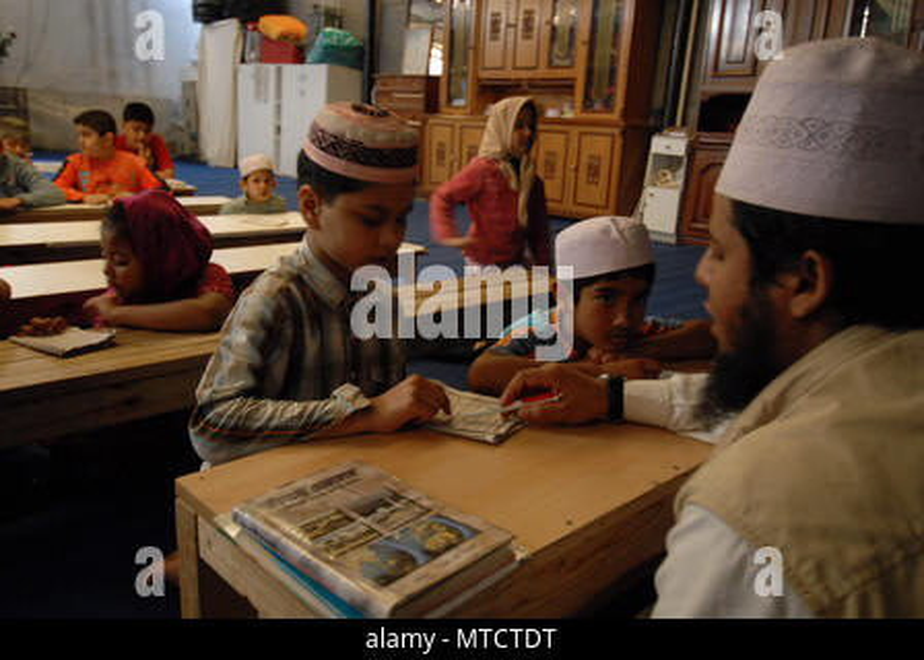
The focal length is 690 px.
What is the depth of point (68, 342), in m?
1.90
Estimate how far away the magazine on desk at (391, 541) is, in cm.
80.0
